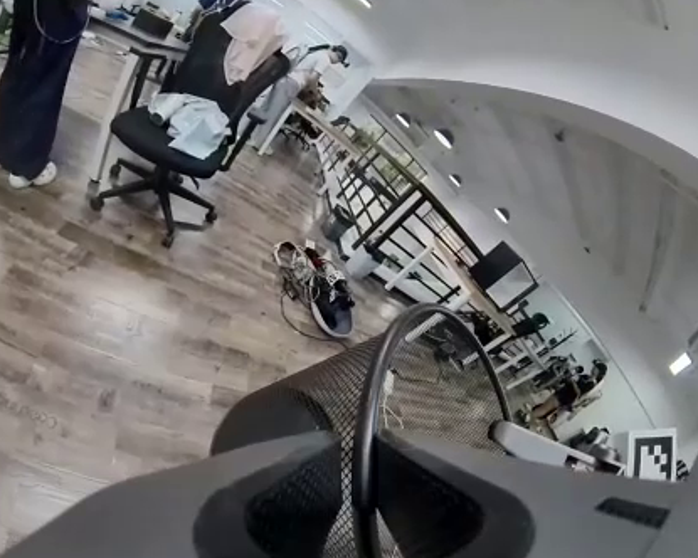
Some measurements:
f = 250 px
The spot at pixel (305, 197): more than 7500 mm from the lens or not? no
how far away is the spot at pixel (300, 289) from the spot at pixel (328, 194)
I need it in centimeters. 243 cm
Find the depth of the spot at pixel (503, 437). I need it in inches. 7 in
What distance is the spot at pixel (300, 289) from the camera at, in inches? 64 in
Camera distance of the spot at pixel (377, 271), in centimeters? 276 cm
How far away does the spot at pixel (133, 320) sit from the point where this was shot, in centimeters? 80 cm
